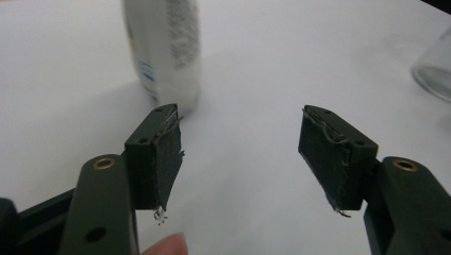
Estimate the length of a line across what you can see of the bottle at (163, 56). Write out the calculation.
True size ≈ 4.3 cm
Edge pixels: (133, 58), (199, 54)
Apparent size = √((199 − 133)² + (58 − 54)²) = 66 px
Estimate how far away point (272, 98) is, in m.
0.22
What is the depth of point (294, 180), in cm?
17.0
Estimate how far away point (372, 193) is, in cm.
7.2
